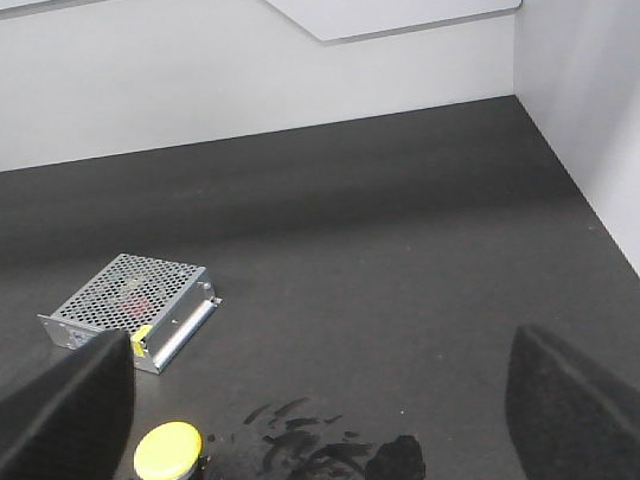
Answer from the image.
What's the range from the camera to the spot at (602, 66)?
51.7 centimetres.
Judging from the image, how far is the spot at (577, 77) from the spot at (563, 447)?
56.0 centimetres.
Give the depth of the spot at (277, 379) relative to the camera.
47.5 centimetres.
